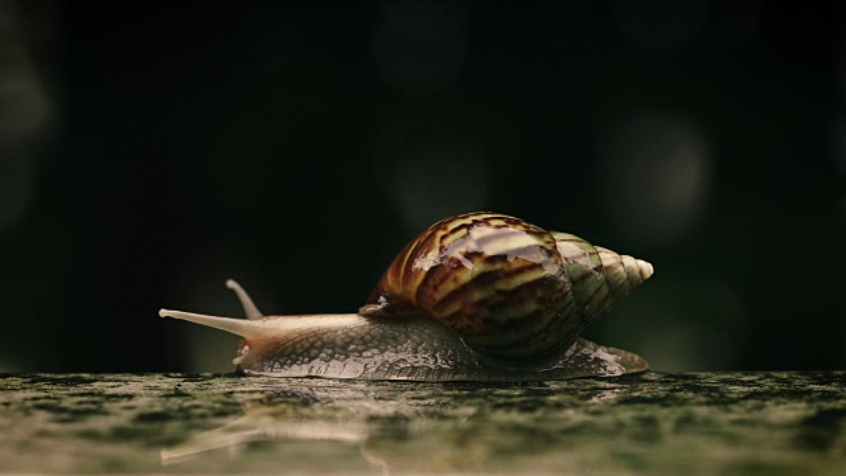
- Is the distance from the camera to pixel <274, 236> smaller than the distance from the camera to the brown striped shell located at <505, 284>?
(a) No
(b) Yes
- (a)
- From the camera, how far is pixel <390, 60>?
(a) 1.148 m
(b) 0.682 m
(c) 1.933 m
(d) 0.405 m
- (d)
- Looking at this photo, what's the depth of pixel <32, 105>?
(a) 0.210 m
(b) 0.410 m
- (b)
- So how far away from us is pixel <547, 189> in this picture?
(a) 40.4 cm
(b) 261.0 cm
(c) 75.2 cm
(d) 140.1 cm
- (a)
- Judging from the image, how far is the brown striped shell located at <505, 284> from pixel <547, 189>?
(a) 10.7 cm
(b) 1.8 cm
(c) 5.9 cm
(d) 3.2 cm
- (a)
